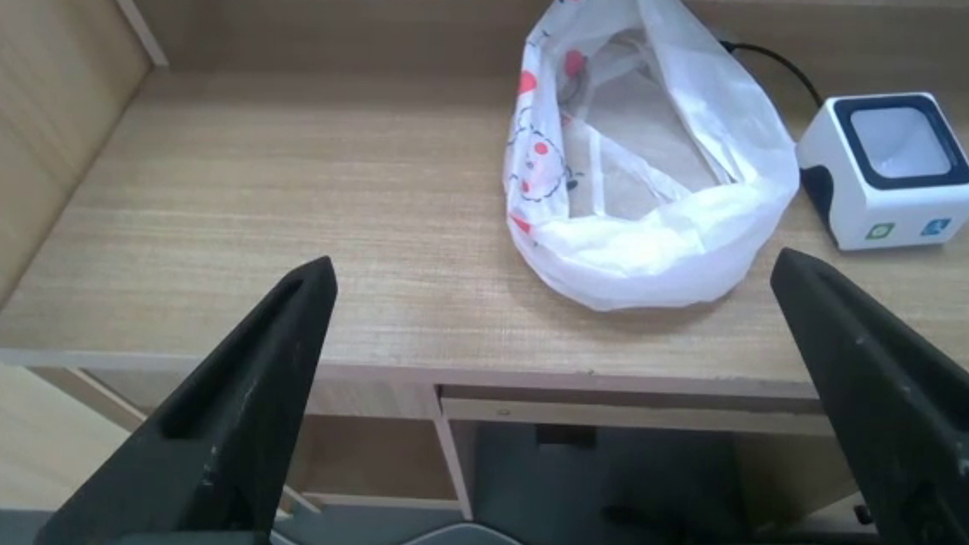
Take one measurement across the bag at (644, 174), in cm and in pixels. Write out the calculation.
Real span ≈ 25.3 cm
Endpoints: (525, 50), (742, 276)
Span in the image = √((742 − 525)² + (276 − 50)²) = 313 px
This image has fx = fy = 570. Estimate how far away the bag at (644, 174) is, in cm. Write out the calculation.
Depth = focal length × real span / span in the image = 570 × 25.3 / 313 = 46.1 cm
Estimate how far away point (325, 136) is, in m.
0.514
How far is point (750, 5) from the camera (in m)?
0.646
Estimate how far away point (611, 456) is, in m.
1.053
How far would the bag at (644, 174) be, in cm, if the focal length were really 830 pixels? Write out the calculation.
Depth = focal length × real span / span in the image = 830 × 25.3 / 313 = 67.1 cm
